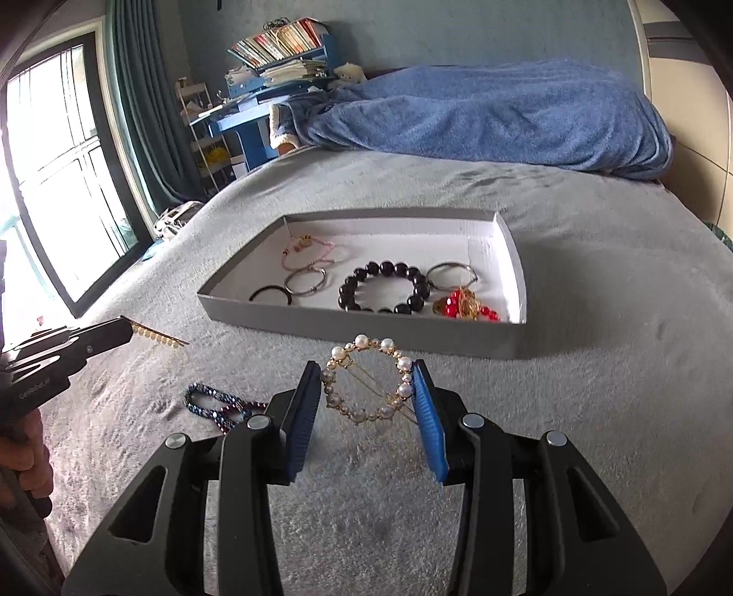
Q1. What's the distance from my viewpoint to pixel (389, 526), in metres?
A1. 0.114 metres

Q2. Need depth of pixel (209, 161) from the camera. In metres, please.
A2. 1.714 metres

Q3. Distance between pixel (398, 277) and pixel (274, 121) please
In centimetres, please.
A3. 88.6 centimetres

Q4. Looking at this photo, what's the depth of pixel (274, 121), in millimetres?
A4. 816 millimetres

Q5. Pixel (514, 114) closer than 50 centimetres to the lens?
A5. no

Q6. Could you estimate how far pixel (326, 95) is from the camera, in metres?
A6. 0.969 metres

